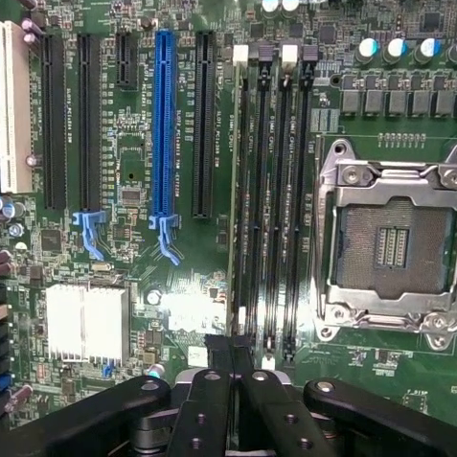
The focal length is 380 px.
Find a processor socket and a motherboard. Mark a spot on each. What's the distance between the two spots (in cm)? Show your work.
Processor socket: pixel (396, 264), depth ≈ 18.8 cm
Motherboard: pixel (285, 171), depth ≈ 19.1 cm
Gap across the image ≈ 7.3 cm
Depth gap = 19.1 - 18.8 = 0.3 cm
Distance = sqrt(gap across the image^2 + depth gap^2) = sqrt(7.3^2 + 0.3^2) = 7.3 cm
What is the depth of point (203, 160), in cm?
19.4
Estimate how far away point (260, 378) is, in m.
0.107
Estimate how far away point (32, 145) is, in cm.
20.9
